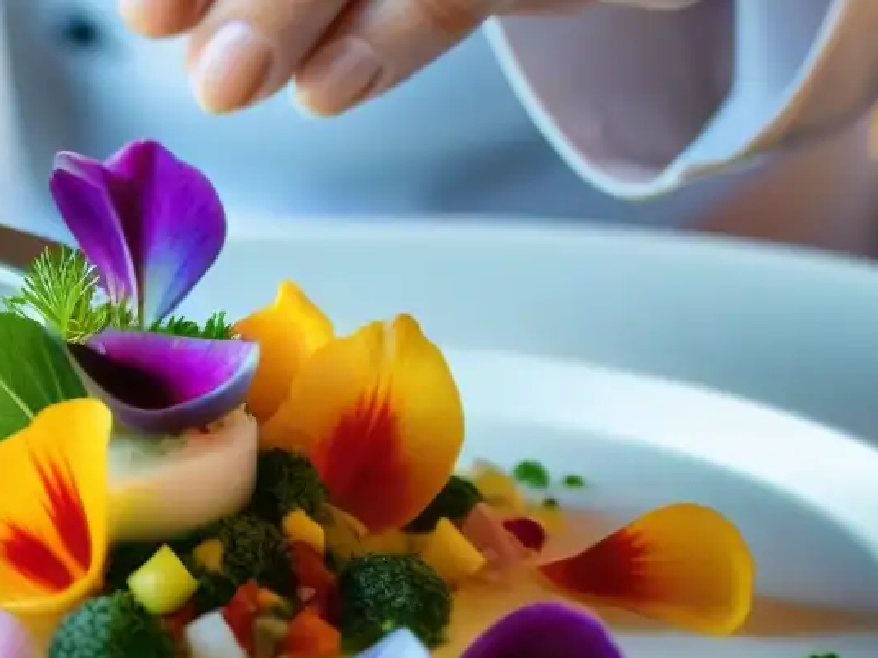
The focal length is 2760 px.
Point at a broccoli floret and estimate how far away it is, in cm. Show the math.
Location: (112, 645)
Opposite edges: (53, 642), (172, 650)
Size in pixels = sqrt((172 - 53)^2 + (650 - 642)^2) = 119 px
Actual size: about 1.9 cm
Distance from the camera = focal length * actual size / size in pixels = 2760 * 1.9 / 119 = 44.1 cm
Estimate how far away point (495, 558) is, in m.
0.493
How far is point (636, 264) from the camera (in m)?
0.659
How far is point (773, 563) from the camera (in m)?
0.501
